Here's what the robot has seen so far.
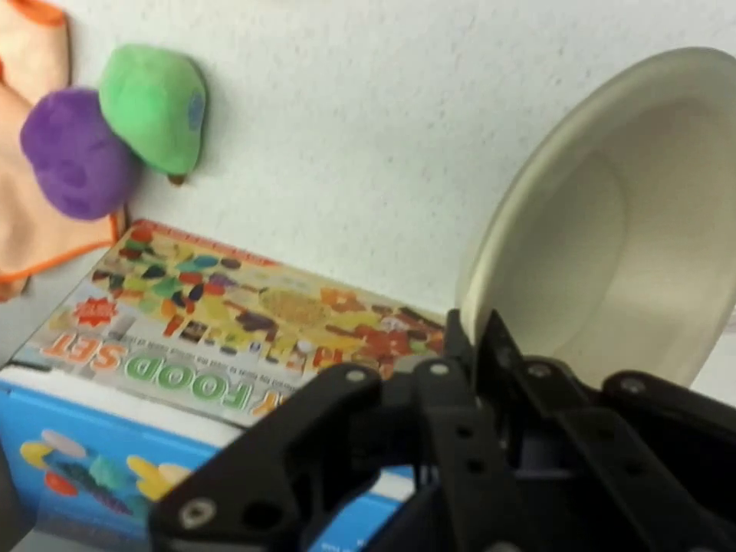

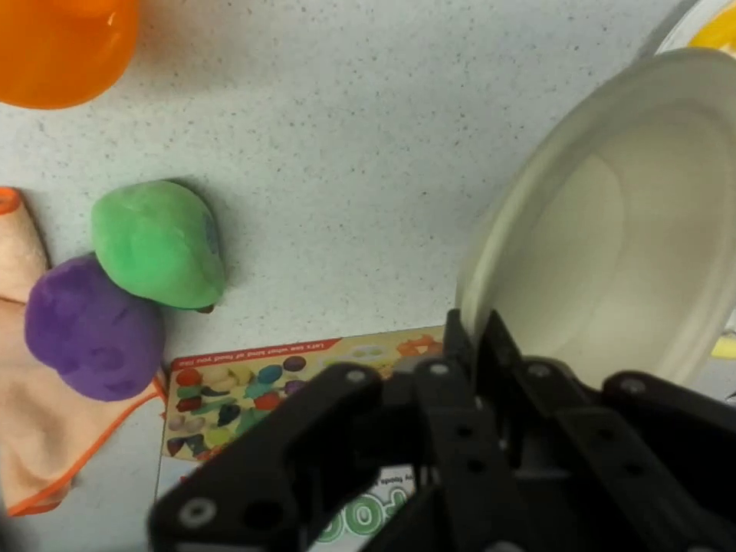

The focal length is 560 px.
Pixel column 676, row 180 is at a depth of 19 centimetres.
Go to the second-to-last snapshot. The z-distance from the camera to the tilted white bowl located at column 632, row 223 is 20 centimetres.
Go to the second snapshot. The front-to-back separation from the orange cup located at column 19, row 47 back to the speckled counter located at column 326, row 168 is 10 centimetres.
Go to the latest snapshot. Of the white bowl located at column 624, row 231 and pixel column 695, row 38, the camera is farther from pixel column 695, row 38.
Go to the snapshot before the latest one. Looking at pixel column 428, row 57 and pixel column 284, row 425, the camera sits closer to pixel column 284, row 425.
